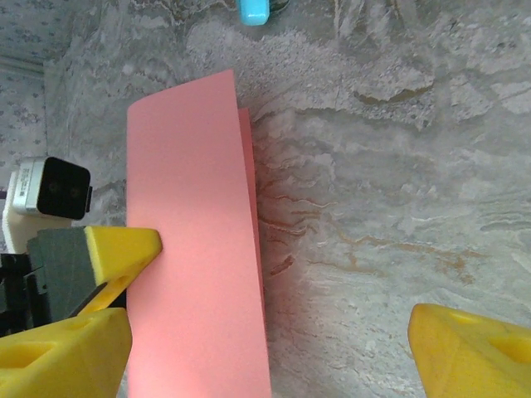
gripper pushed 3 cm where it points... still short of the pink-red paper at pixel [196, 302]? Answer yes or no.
Yes
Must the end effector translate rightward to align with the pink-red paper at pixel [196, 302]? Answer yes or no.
No
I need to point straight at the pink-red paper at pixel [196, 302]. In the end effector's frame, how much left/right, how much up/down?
Left by 4.0 cm; down by 5.8 cm
